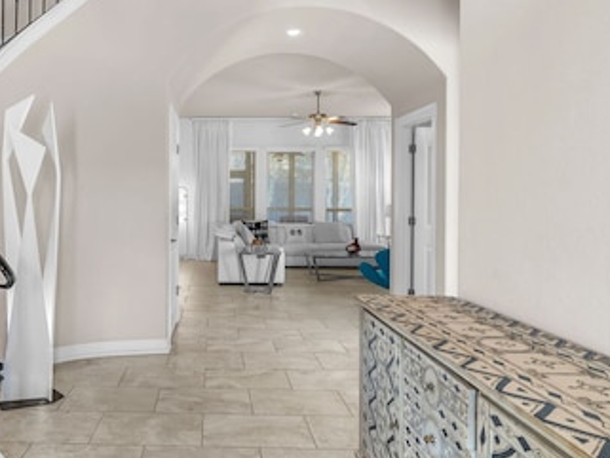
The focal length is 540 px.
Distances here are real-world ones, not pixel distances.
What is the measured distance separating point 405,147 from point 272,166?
5.21 m

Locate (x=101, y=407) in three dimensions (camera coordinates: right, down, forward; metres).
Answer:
(-1.30, 1.14, 3.27)

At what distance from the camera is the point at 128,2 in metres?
4.10

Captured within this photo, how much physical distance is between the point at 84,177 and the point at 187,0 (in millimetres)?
1694

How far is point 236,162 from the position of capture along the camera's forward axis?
37.1 ft

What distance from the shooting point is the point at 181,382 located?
3826 mm

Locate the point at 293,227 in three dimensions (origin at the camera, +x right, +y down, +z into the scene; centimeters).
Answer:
(-29, -5, 1036)

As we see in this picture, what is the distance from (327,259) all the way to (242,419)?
7060 millimetres

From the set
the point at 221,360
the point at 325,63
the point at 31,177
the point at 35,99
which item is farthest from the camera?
the point at 325,63

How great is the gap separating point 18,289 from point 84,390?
889 millimetres

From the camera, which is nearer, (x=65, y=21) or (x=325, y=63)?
(x=65, y=21)

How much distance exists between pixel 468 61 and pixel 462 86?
0.35ft

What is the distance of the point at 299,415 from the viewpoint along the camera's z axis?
3426mm

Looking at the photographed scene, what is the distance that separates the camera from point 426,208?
6.52m

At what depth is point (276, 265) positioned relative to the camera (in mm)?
8057

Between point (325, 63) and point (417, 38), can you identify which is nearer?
point (417, 38)

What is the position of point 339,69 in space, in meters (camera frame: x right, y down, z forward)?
(0.40, -2.14, 7.32)

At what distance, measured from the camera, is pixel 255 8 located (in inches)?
172

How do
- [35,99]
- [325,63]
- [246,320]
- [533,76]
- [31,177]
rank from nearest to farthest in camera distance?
[533,76], [31,177], [35,99], [246,320], [325,63]

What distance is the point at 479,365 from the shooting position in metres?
1.60

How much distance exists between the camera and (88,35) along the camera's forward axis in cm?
398

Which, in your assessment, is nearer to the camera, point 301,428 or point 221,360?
point 301,428

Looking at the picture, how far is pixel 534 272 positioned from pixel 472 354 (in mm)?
516
